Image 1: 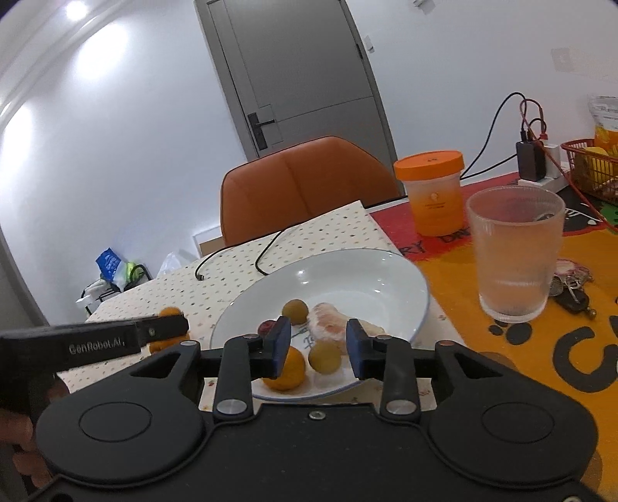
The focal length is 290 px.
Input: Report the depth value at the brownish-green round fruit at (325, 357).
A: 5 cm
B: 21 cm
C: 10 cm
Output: B
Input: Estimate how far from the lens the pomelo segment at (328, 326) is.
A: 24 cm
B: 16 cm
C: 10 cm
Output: A
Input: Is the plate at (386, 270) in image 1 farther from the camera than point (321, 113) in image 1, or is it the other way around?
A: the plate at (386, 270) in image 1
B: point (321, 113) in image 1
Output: B
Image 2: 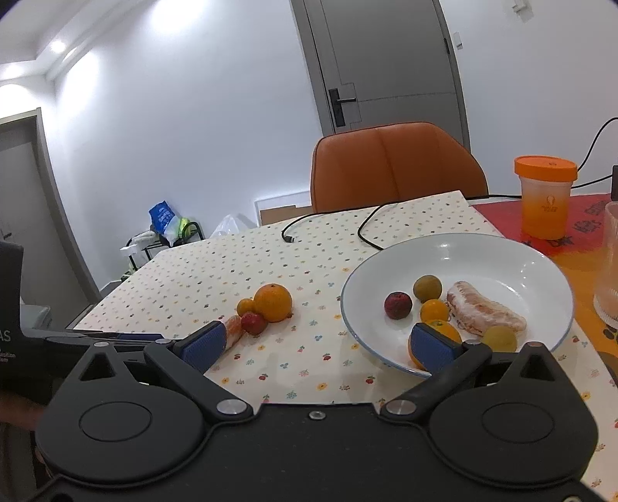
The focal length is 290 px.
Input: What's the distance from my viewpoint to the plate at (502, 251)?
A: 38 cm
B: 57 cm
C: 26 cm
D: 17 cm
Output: C
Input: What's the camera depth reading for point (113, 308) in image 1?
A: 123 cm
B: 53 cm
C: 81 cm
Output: B
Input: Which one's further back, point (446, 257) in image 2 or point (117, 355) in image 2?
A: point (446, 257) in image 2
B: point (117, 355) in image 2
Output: A
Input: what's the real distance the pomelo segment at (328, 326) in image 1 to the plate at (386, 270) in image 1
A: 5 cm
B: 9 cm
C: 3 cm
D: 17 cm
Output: B
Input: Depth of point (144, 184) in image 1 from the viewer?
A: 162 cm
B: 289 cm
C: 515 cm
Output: A
